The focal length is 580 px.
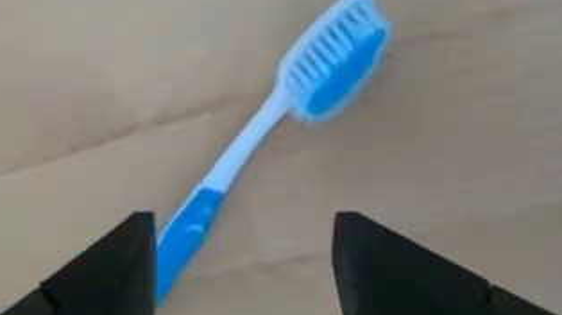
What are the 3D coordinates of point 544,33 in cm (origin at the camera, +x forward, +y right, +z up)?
(14.0, 5.9, 2.8)

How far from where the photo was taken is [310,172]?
158 mm

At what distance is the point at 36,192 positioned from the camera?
0.582 ft

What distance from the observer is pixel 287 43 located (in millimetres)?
151

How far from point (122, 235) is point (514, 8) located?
0.340 feet

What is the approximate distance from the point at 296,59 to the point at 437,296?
0.079m

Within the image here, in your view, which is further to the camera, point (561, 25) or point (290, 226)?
point (290, 226)

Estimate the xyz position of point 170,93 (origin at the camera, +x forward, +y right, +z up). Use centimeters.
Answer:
(16.1, -3.1, 1.8)

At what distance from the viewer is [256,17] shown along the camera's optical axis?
0.151 meters

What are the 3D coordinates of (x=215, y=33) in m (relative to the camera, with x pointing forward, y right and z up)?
(0.154, -0.018, 0.033)

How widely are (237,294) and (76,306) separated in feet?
0.354

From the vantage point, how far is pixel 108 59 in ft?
0.532

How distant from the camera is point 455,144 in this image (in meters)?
0.149

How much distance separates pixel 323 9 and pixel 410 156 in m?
0.043

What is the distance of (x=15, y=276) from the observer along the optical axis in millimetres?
187

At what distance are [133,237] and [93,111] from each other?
88 millimetres

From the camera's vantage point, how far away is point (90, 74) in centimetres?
16.4

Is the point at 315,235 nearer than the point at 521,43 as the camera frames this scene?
No

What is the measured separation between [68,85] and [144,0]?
35mm

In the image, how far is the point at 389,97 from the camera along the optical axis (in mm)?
150
